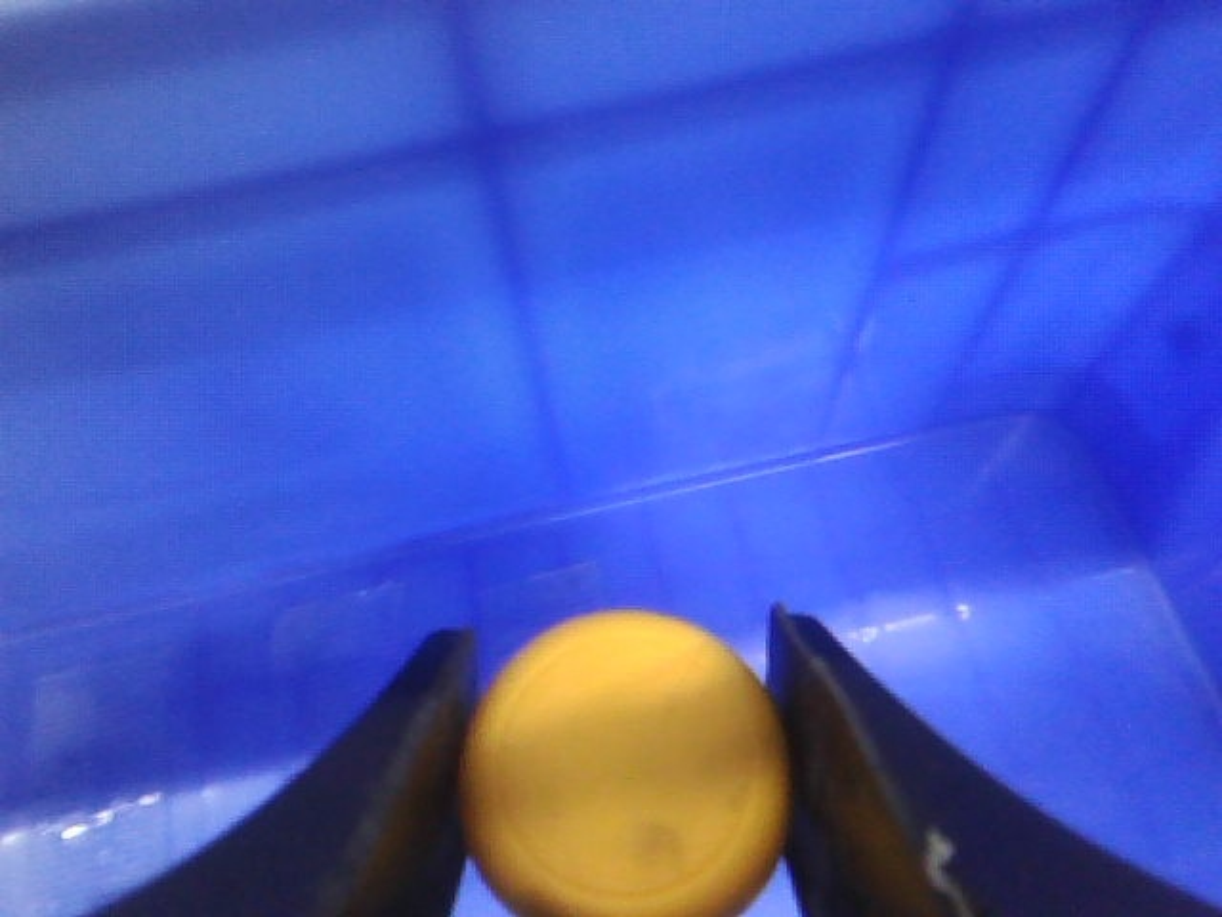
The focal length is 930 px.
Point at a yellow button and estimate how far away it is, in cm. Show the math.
Location: (625, 772)
Endpoints: (464, 764), (785, 764)
Size in pixels = 785 − 464 = 321 px
Physical size ≈ 3.4 cm
Depth = focal length × physical size / size in pixels = 930 × 3.4 / 321 = 9.9 cm
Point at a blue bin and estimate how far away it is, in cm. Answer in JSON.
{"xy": [493, 316], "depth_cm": 15.6}
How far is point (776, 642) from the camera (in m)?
0.111
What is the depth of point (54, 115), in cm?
10.8
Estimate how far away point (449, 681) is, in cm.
9.8
